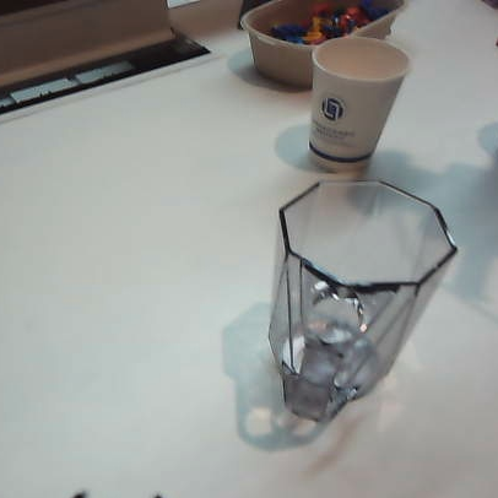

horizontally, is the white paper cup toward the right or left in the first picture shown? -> Right.
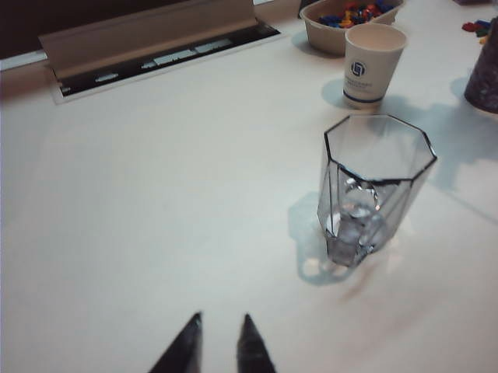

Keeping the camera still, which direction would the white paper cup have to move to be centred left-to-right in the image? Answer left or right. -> Left.
